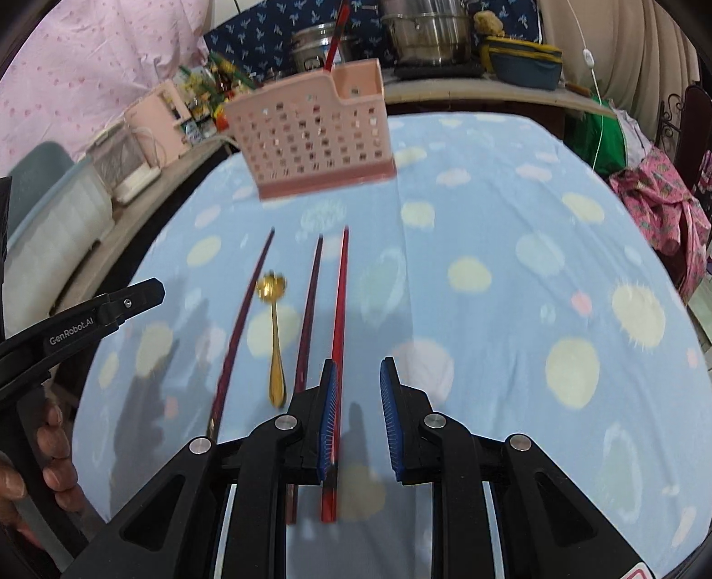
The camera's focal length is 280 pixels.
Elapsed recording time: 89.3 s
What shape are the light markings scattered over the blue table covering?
Most of them are round or oval spots.
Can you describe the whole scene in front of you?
A table with a light blue spotted covering holds several dark red and red sticks, a gold-colored utensil and a pink perforated holder. Behind it are metal pots, a cluttered side surface and some hanging fabric. The two black jaws of a gripper reach in from the bottom, and a person's fingers show at the left edge.
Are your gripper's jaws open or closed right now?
The jaws are open, with a gap between them.
Is the table @ (514, 229) more than 20 inches from where the picture was taken? (yes/no)
No
In this image, is pixel (226, 336) over 14 inches away from the camera? (yes/no)
No
Let me know the depth of pixel (526, 203). Give it in inches. No need to be exact.
9 inches
Camera-to-pink slotted holder @ (317, 140) range? Give it in inches. No need to be exact.
11 inches
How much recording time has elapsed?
The elapsed recording time is 89.3 seconds.
